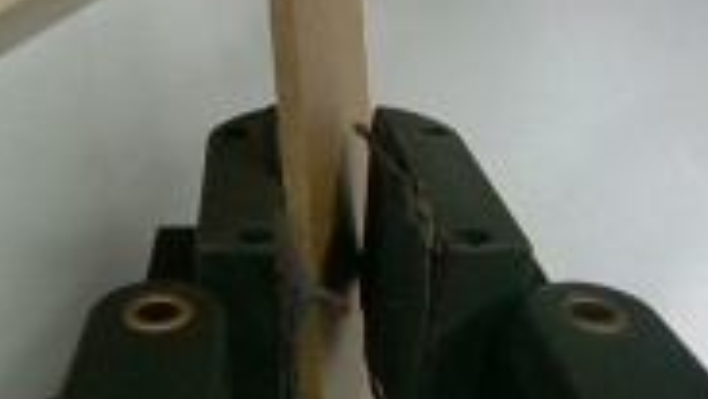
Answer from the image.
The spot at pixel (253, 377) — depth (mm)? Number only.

78

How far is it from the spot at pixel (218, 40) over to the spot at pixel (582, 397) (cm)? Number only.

15.5

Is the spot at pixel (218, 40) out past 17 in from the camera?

no

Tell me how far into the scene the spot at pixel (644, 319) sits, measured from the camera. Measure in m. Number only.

0.075

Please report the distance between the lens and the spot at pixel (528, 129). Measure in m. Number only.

0.200

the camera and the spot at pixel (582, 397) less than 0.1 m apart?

yes

